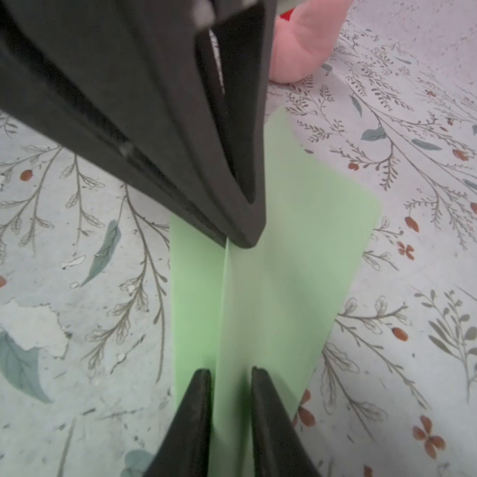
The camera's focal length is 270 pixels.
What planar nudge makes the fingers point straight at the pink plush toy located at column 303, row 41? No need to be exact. right: 6 centimeters and up: 12 centimeters
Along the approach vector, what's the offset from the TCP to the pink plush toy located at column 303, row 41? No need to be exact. 21 centimeters
